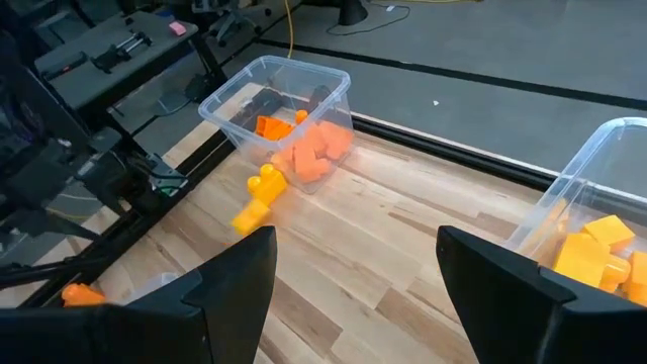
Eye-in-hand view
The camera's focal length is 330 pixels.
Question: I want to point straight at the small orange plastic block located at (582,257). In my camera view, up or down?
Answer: down

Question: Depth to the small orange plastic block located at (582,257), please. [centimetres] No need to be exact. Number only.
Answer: 35

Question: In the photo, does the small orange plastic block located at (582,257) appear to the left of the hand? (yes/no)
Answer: No

